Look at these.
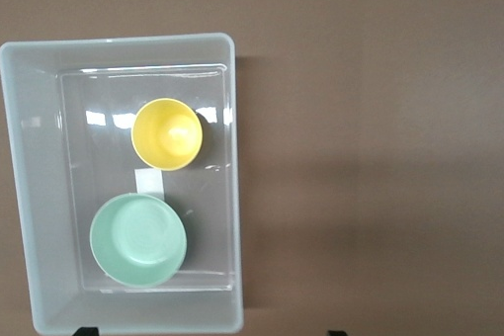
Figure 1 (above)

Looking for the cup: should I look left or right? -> Left
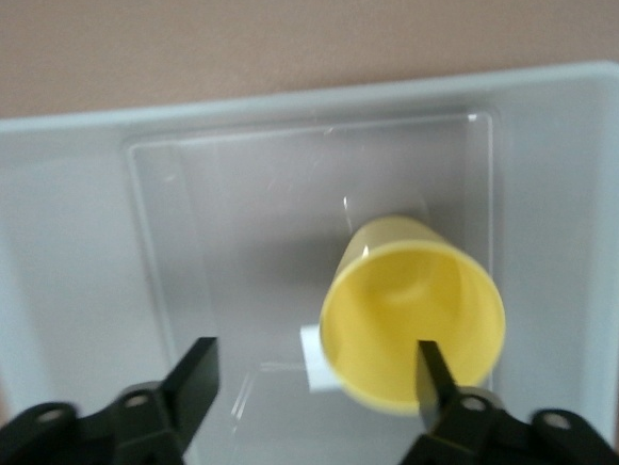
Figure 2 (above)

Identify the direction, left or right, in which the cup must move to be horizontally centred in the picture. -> Left
